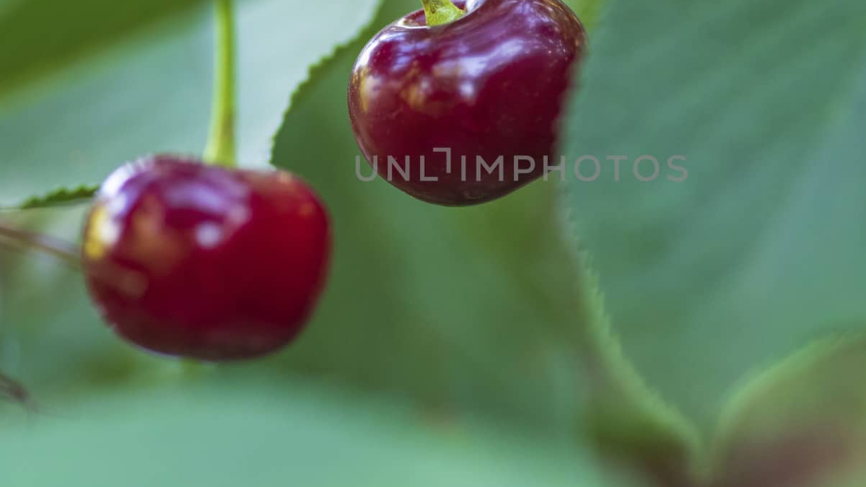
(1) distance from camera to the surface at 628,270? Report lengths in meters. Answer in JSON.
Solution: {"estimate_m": 0.149}
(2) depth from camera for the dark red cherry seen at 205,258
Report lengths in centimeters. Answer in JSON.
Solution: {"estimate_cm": 15.3}
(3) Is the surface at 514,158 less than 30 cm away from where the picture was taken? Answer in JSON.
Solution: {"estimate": true}
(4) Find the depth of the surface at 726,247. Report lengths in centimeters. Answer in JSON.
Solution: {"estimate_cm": 15.2}
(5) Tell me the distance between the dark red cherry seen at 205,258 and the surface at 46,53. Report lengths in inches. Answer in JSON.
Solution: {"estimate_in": 2.0}
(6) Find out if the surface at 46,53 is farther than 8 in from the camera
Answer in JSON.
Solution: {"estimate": false}
